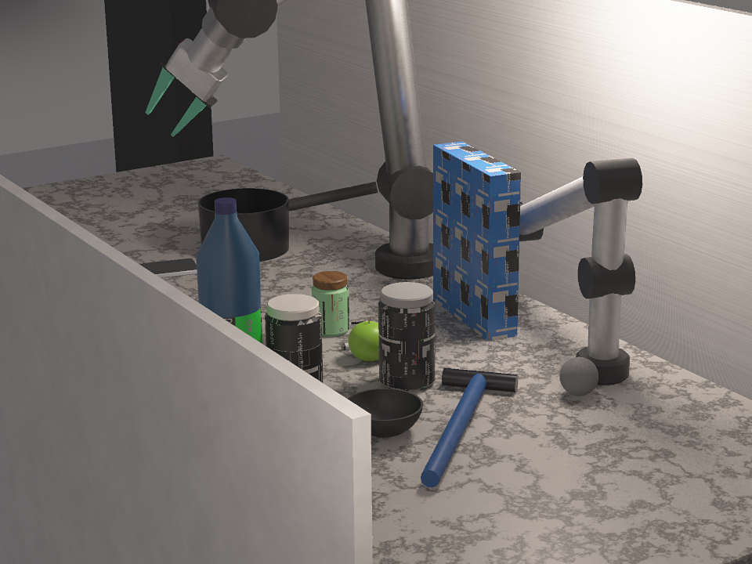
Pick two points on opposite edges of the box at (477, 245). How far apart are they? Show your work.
True size ~ 29.6 cm
Endpoints: (477, 149), (477, 332)
Size in pixels = 332 - 149 = 183 px
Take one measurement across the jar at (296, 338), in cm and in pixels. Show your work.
True size ~ 8.0 cm
Endpoints: (266, 339), (321, 338)
Size in pixels = sqrt((321 - 266)**2 + (339 - 338)**2) = 55 px
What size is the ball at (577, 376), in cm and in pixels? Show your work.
True size ~ 5.5 cm
Endpoints: (559, 376), (598, 376)
Size in pixels = 598 - 559 = 39 px
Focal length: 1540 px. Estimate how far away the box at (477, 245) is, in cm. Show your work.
Depth = focal length * true size / size in pixels = 1540 * 29.6 / 183 = 249.1 cm
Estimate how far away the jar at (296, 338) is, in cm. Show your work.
Depth = focal length * true size / size in pixels = 1540 * 8.0 / 55 = 224.0 cm
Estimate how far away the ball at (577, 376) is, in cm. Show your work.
Depth = focal length * true size / size in pixels = 1540 * 5.5 / 39 = 217.2 cm
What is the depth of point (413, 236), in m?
2.737
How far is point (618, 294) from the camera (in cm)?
226.2
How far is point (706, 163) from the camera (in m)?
2.451
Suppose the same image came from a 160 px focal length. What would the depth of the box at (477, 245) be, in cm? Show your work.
Depth = focal length * true size / size in pixels = 160 * 29.6 / 183 = 25.9 cm
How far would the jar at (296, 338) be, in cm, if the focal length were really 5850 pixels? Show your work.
Depth = focal length * true size / size in pixels = 5850 * 8.0 / 55 = 850.9 cm
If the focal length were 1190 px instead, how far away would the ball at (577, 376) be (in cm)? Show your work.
Depth = focal length * true size / size in pixels = 1190 * 5.5 / 39 = 167.8 cm
